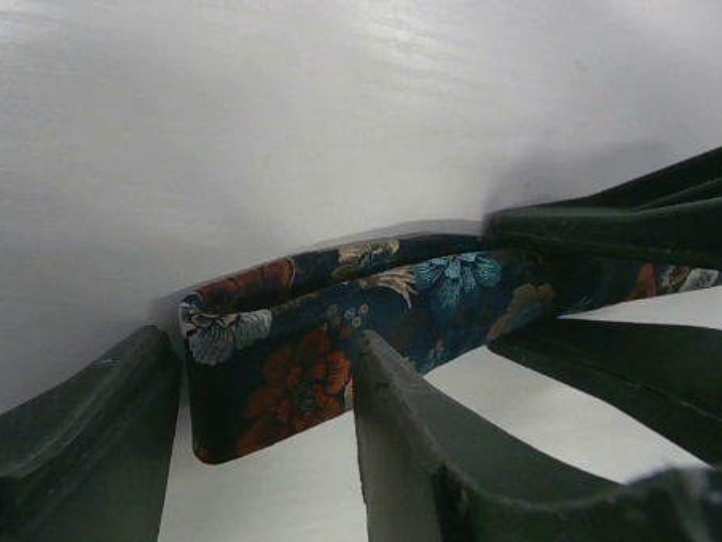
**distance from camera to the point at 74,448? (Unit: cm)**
8.0 cm

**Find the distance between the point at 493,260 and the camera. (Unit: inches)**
7.5 in

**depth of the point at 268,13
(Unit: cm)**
14.5 cm

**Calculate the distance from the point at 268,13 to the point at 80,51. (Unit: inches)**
1.6 in

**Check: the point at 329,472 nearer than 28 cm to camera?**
yes

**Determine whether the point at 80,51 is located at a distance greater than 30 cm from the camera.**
no

